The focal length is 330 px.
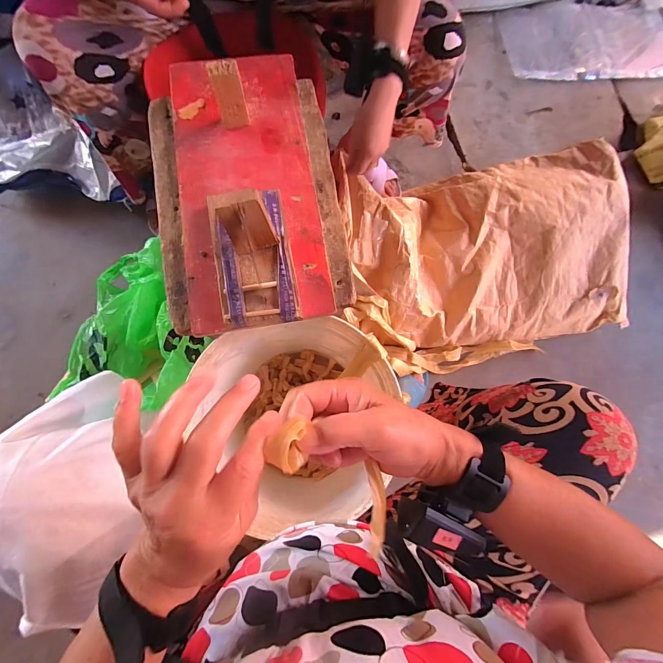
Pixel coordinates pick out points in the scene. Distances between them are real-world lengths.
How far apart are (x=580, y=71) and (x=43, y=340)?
159.7cm

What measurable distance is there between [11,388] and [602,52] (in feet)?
5.721

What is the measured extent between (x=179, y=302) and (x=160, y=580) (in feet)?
0.902

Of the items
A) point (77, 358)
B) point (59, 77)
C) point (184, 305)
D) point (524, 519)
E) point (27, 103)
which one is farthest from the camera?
point (27, 103)

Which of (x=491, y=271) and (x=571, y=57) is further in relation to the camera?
(x=571, y=57)

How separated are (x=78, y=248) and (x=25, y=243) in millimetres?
133

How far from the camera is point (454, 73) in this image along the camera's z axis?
0.530 meters

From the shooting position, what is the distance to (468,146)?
93.7cm

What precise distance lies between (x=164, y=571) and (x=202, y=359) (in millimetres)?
266

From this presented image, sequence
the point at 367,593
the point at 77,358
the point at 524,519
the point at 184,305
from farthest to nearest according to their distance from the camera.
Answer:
the point at 77,358 > the point at 184,305 > the point at 367,593 > the point at 524,519

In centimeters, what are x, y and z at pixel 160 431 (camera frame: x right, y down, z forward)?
(-10.1, 5.9, 19.4)

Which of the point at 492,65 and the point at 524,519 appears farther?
the point at 492,65

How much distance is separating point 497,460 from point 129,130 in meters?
0.788

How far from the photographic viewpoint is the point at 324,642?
263 mm

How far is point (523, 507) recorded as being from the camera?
250 millimetres

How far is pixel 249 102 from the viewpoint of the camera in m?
0.439

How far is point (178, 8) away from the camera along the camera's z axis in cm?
43.8

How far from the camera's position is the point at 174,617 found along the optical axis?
0.752ft

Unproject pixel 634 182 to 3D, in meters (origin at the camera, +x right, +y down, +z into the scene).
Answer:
(0.829, -0.408, 0.904)

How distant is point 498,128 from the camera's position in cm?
93.5

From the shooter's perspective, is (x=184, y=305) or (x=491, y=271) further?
(x=491, y=271)

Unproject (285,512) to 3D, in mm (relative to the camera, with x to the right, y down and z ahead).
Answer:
(-66, 261, 474)

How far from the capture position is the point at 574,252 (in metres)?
0.714
